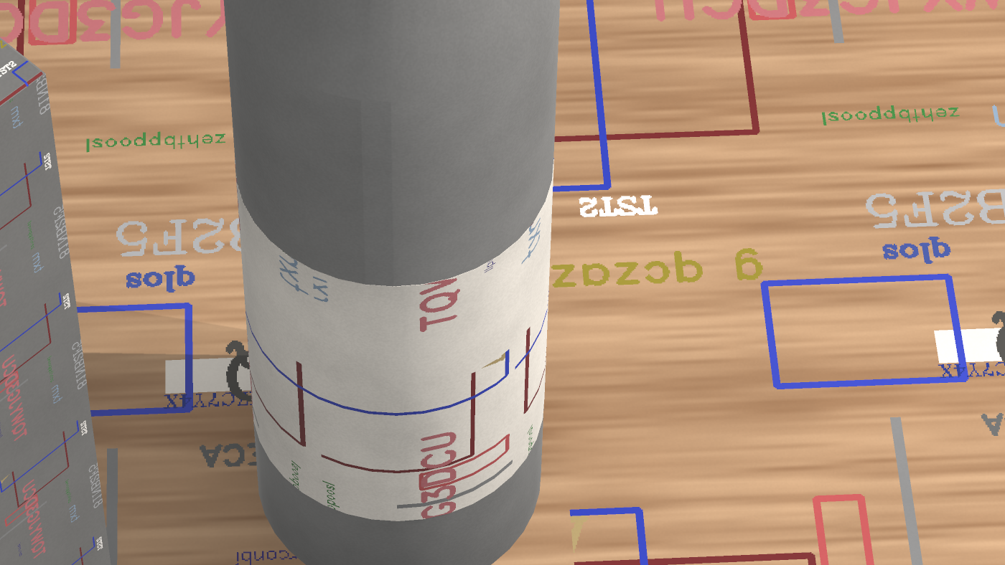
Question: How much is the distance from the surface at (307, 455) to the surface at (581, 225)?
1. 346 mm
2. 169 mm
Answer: 2.

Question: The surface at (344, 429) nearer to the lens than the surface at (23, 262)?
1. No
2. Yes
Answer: 1.

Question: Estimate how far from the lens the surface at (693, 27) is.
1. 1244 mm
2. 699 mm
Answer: 1.

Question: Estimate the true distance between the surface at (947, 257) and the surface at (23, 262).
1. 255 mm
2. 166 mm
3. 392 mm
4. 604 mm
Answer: 3.

